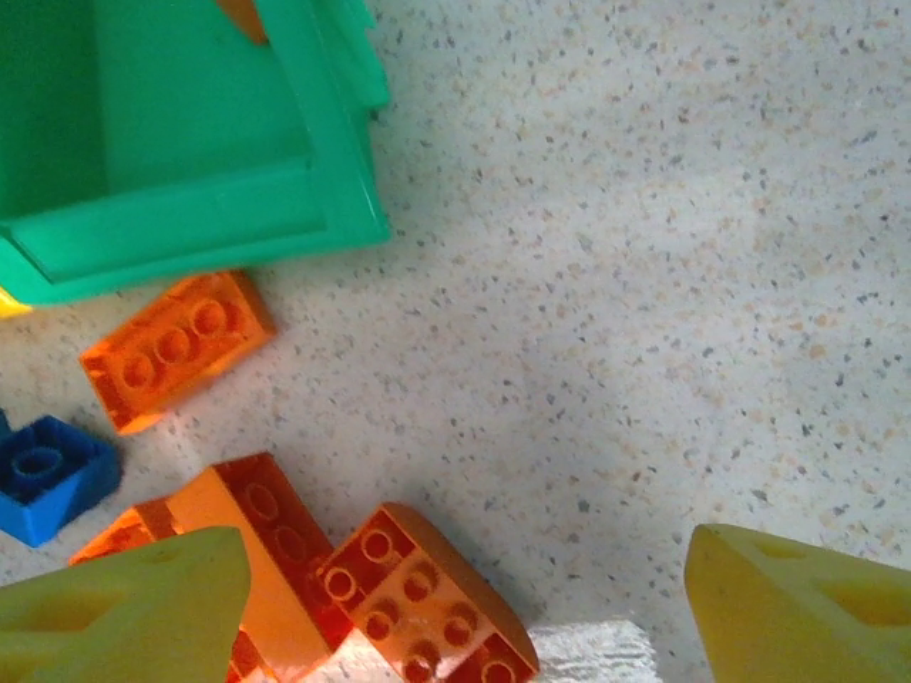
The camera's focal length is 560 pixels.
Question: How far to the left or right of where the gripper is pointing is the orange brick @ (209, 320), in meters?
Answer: left: 0.085 m

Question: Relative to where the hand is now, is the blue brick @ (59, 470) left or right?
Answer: left

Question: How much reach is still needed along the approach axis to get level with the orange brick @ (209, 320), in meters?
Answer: 0.103 m

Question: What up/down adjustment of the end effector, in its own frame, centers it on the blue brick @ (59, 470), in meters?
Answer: down: 0.044 m

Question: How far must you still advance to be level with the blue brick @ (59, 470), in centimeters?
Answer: 7.6 cm

